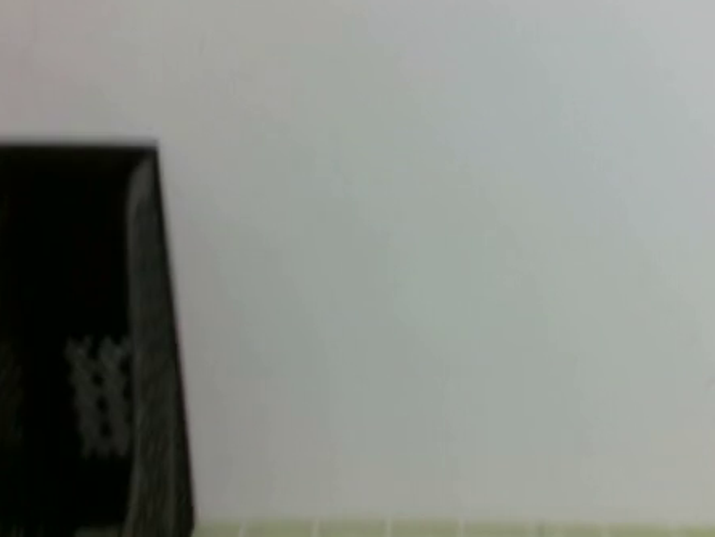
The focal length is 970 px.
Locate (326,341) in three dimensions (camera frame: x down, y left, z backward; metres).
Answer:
(0.045, 0.019, -0.593)

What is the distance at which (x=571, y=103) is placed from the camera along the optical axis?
1.793ft

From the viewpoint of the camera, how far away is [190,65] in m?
0.54

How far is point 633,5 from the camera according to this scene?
1.740ft

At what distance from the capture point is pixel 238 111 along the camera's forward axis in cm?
54.9

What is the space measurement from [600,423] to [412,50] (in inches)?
10.34

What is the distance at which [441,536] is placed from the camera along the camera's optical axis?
2.034 ft

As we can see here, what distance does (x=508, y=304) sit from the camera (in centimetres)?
58.5

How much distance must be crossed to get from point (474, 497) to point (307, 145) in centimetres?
25.5

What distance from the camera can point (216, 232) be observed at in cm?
57.1

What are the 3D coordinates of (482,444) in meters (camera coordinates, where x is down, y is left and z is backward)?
(0.113, -0.080, -0.616)

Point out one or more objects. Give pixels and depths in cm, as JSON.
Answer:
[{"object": "holder", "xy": [52, 373], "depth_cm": 58.8}]

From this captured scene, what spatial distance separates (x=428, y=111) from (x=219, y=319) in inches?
6.92

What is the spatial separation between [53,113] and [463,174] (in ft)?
0.76

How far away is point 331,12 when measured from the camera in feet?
1.75
